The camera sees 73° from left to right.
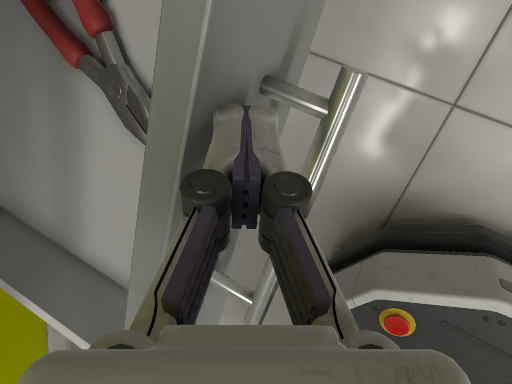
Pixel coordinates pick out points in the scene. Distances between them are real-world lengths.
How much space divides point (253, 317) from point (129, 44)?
19.0 cm

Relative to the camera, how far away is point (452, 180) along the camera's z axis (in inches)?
24.59

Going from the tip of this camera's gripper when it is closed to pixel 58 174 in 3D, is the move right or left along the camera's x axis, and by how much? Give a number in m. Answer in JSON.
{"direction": "left", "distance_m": 0.169}

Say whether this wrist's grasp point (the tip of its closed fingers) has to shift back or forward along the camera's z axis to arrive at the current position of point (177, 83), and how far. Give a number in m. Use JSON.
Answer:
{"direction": "back", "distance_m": 0.018}

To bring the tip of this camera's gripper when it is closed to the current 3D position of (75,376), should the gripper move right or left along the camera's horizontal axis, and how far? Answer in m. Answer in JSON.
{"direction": "left", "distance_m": 0.022}

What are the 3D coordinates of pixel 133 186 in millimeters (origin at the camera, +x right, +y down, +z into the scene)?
(-95, -4, 269)

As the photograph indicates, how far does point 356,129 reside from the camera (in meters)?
0.664

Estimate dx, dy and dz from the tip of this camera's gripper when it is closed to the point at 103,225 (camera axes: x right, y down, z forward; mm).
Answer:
(-129, 45, 169)

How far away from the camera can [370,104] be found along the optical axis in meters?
0.636

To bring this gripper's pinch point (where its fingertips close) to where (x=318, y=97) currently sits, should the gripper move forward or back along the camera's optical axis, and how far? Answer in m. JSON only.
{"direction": "forward", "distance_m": 0.019}

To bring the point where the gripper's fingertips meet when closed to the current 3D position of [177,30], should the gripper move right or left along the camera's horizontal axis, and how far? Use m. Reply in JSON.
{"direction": "left", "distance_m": 0.021}

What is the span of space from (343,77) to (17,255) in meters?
0.331

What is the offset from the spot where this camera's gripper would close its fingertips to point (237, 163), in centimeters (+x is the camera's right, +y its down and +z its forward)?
(-0.2, 0.7, -2.5)

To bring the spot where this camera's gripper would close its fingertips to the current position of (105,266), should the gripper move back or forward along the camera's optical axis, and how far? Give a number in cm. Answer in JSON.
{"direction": "forward", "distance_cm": 19.1}

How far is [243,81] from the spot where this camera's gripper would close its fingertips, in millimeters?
31

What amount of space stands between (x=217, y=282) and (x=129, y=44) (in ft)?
0.531

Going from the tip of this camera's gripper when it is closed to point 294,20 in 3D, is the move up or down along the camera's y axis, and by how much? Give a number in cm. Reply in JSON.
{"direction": "up", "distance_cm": 6.5}

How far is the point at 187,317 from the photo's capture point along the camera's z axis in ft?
0.283

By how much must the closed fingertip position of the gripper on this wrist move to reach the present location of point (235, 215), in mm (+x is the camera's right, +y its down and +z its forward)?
(-3, 24, -19)

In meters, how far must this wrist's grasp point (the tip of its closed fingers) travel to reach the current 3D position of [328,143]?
0.043
